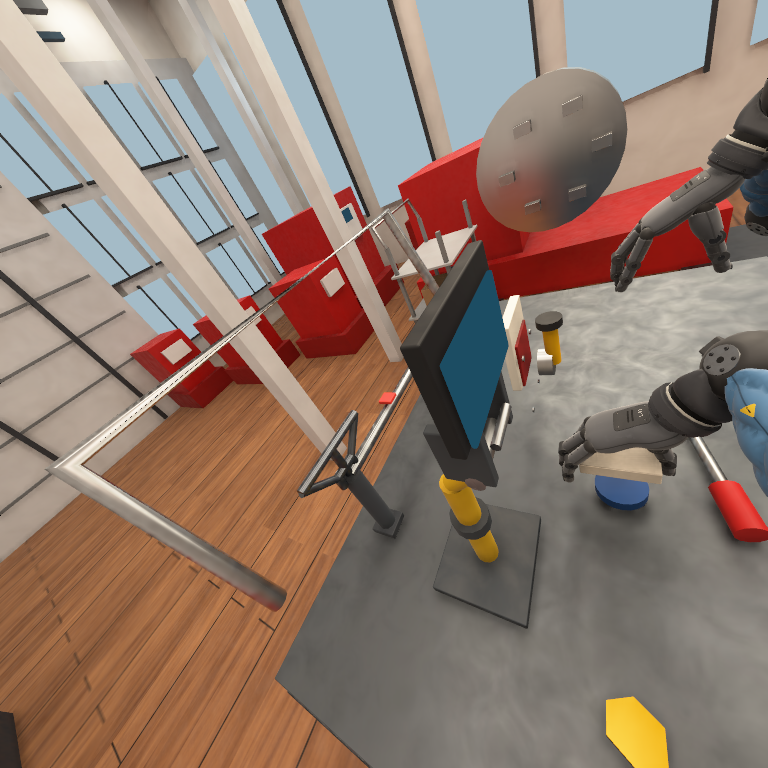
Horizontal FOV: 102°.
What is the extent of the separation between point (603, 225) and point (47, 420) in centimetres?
563.5

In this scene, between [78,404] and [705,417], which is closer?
[705,417]

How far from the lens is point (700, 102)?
2818mm

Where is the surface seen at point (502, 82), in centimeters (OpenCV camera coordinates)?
(125.0, -318.1, 322.9)

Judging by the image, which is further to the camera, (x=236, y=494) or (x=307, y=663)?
(x=236, y=494)

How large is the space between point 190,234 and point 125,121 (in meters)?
1.35

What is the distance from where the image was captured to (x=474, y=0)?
2.94 metres

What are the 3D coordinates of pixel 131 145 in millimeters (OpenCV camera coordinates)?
(-3233, -3053, 3919)

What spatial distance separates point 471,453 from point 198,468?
10.535ft

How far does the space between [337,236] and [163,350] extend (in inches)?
109.37

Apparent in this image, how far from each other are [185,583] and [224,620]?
484 millimetres

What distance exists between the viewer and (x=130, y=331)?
12.706 feet

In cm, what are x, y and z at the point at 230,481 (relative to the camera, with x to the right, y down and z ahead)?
(-123.4, 78.4, 246.2)

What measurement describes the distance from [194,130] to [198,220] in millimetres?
1317

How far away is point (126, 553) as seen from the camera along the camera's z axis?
2.31 meters

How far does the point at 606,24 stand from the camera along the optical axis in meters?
2.71

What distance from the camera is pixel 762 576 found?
0.37m

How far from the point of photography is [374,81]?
3.68 metres

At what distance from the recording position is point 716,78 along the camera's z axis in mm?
2696

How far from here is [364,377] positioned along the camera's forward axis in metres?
2.83

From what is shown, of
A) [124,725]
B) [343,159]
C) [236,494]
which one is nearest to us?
[124,725]

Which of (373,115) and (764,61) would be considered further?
(373,115)

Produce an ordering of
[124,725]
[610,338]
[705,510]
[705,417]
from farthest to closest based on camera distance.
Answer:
1. [124,725]
2. [610,338]
3. [705,510]
4. [705,417]
